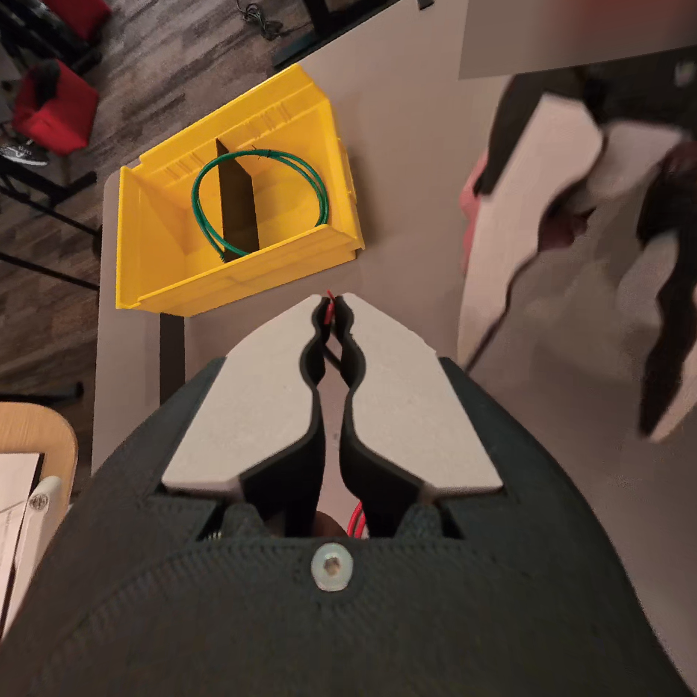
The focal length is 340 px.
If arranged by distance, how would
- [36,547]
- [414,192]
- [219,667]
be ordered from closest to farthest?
[219,667]
[36,547]
[414,192]

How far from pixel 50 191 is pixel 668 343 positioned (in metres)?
2.771

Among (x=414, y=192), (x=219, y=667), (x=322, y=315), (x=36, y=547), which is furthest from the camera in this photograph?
(x=414, y=192)

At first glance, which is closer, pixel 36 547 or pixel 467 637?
pixel 467 637

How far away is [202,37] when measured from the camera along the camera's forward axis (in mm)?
1806

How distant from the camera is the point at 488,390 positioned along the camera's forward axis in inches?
13.24

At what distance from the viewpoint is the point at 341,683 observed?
0.137 feet

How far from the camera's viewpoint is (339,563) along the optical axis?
0.053m

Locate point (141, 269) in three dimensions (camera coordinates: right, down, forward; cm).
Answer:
(-27.2, -10.5, 43.5)

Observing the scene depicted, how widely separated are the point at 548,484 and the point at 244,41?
234.8 centimetres

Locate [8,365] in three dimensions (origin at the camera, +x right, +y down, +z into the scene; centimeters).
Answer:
(-194.7, 9.2, 190.2)

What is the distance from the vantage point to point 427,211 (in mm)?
386

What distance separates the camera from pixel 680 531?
27.5 centimetres

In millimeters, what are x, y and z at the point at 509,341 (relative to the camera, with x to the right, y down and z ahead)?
(153, -9, 336)

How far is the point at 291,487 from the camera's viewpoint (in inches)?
2.79

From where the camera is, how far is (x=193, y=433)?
0.073 m

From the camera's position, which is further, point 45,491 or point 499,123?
point 45,491

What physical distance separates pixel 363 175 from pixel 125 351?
0.443 meters

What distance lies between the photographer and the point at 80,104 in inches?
77.60

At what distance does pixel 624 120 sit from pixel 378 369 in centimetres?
13.2

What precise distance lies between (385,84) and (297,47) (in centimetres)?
149.6

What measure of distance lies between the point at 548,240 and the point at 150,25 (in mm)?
3070

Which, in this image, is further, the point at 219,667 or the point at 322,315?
the point at 322,315
